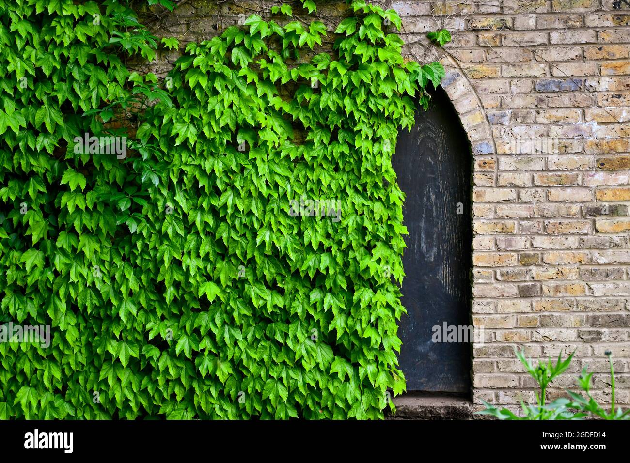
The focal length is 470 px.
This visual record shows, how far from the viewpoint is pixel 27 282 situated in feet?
9.40

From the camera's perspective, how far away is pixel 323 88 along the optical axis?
2.87m

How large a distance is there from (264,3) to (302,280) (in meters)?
1.75

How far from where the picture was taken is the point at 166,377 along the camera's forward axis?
2910 millimetres

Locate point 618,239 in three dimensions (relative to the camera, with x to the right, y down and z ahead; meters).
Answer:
(1.89, 0.05, 2.93)

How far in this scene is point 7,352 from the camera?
114 inches

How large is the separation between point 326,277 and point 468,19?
72.2 inches

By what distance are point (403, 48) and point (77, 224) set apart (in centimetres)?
229

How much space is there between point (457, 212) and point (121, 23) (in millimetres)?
2405

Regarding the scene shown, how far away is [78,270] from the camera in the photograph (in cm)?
287

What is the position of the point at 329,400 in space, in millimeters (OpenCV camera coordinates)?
(92, 1050, 2908)

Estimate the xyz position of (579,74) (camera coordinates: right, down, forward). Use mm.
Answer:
(1633, -967, 2893)

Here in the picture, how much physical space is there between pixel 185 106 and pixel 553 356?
2755 mm

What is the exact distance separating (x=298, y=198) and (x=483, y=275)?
126 centimetres

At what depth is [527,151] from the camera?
9.57 feet

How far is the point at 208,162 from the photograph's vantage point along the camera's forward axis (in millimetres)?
2832

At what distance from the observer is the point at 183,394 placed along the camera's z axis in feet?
9.54

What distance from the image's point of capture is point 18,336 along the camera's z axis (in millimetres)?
2891
